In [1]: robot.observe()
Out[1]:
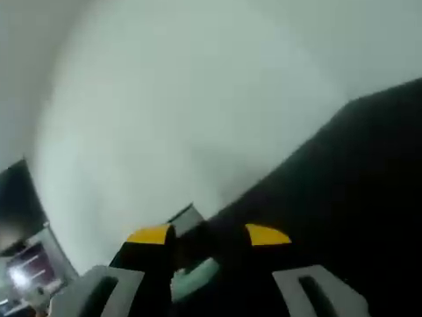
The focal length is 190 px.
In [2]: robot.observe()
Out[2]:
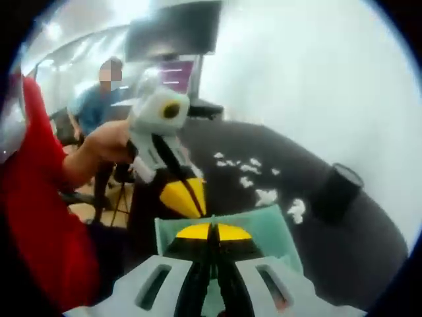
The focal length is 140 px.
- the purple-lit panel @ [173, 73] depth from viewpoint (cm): 75.7
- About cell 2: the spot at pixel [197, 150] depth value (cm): 40.5
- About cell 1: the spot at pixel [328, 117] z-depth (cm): 50.3
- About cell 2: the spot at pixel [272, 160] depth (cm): 40.0
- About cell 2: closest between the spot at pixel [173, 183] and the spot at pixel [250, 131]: spot at pixel [173, 183]
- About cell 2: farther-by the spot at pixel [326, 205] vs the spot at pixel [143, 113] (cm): 7.1
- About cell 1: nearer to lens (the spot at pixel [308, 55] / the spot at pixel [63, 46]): spot at pixel [308, 55]
